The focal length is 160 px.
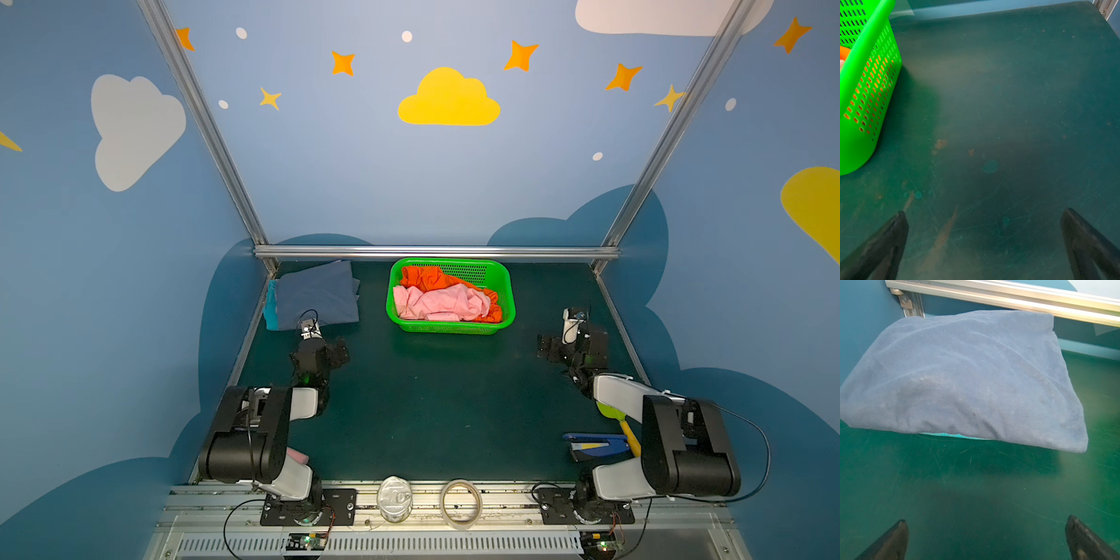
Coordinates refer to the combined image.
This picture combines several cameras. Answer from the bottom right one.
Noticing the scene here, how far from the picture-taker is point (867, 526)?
0.455ft

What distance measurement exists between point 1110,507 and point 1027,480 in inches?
3.37

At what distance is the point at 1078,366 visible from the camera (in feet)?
0.944

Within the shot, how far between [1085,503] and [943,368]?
183 mm

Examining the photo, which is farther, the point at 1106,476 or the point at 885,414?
the point at 1106,476

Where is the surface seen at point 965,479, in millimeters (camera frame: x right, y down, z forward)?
(-15, 58, 162)

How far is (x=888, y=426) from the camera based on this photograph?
14.3 cm

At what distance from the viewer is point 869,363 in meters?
0.150

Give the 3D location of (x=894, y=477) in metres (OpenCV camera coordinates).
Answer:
(-0.087, 0.055, 0.164)

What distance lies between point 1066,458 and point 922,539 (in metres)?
0.165

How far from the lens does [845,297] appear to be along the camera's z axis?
0.244m

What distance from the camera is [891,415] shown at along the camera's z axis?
0.139 m

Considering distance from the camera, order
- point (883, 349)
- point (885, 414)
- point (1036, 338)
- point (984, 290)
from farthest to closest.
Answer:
1. point (984, 290)
2. point (1036, 338)
3. point (883, 349)
4. point (885, 414)

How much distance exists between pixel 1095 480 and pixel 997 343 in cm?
17.8

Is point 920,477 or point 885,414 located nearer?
point 885,414

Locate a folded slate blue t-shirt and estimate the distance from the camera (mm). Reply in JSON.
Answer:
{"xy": [959, 377], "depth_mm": 141}

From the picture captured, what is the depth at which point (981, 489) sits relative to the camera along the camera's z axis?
6.14 inches

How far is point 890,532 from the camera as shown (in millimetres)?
79
